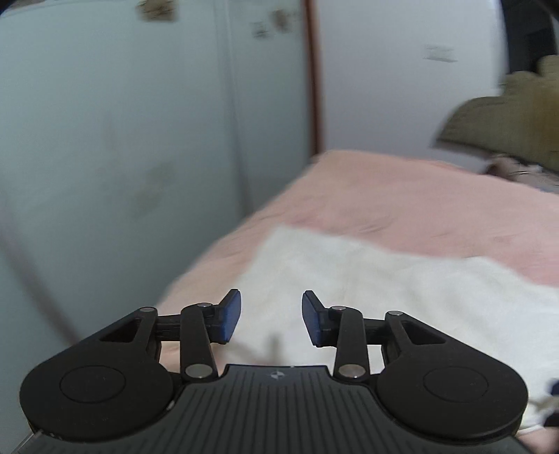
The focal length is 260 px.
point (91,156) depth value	45.9 cm
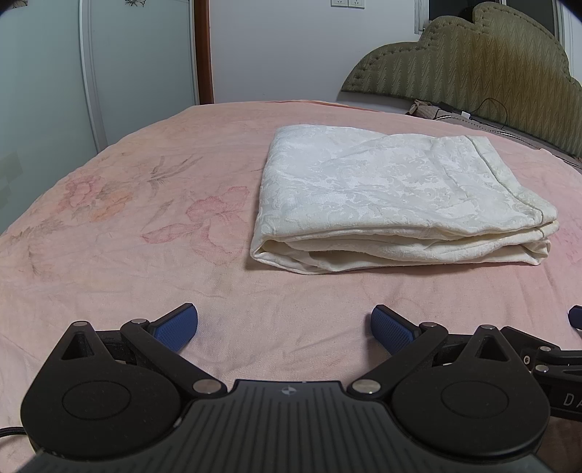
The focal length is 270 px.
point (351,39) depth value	103.2 cm
